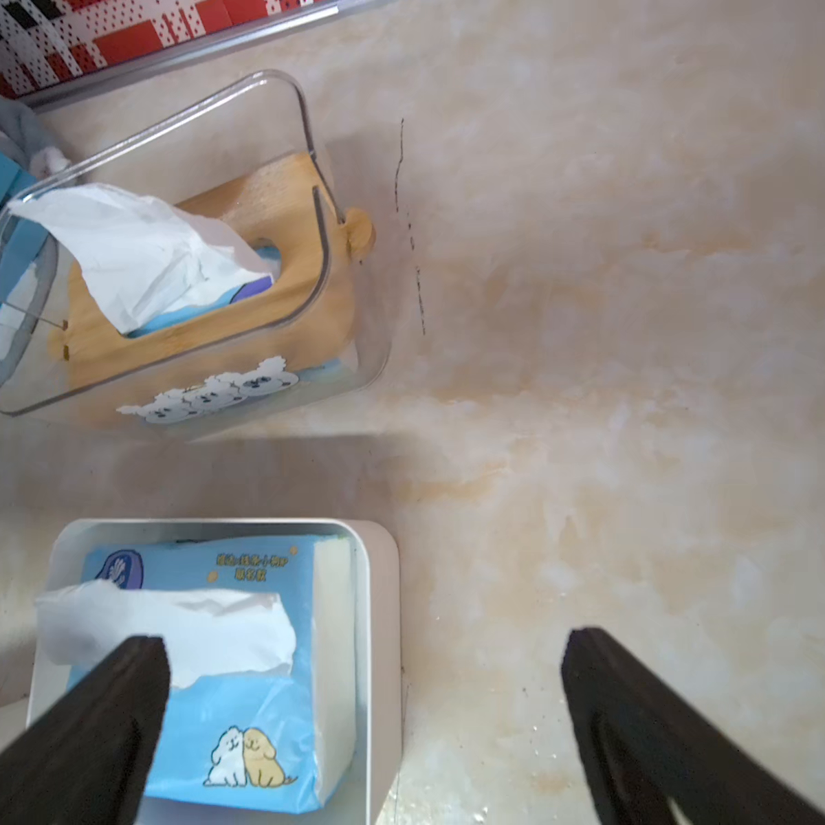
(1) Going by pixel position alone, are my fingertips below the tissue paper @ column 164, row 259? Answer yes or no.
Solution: yes
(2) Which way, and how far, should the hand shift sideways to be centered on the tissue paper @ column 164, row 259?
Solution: left: 4 inches
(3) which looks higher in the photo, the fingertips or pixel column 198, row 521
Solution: pixel column 198, row 521
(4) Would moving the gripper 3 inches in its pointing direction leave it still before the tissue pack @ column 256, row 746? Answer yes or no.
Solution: no
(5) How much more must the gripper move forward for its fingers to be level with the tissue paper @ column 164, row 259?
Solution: ~8 inches
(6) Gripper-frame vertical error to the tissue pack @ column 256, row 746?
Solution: down: 4 inches
